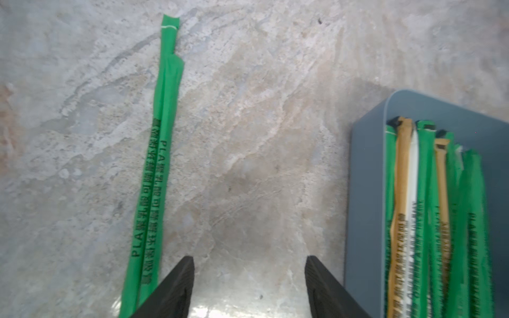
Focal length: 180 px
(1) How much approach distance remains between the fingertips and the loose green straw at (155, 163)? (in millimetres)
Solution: 50
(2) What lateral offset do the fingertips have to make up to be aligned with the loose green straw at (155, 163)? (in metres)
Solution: 0.068 left
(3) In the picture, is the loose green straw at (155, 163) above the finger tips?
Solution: yes
